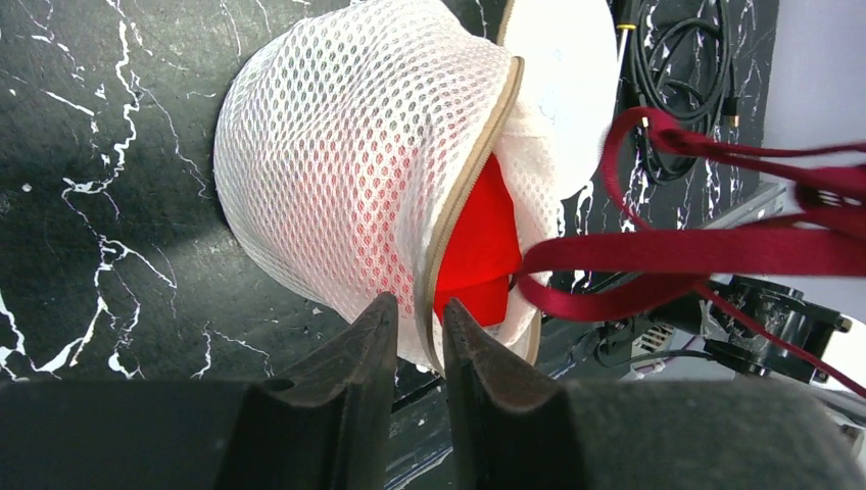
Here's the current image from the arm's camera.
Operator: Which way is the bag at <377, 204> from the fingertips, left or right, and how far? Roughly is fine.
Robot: Left 14 mm.
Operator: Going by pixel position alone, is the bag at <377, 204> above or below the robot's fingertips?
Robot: Above.
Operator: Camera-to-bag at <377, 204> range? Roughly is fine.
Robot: 155 mm.
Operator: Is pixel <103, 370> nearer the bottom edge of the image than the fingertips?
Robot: Yes.
